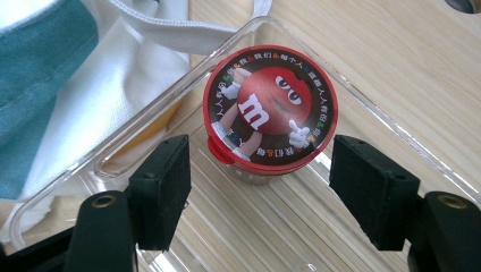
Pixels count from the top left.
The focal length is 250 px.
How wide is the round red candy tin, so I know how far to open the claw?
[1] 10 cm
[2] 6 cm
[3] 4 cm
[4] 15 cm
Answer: [2] 6 cm
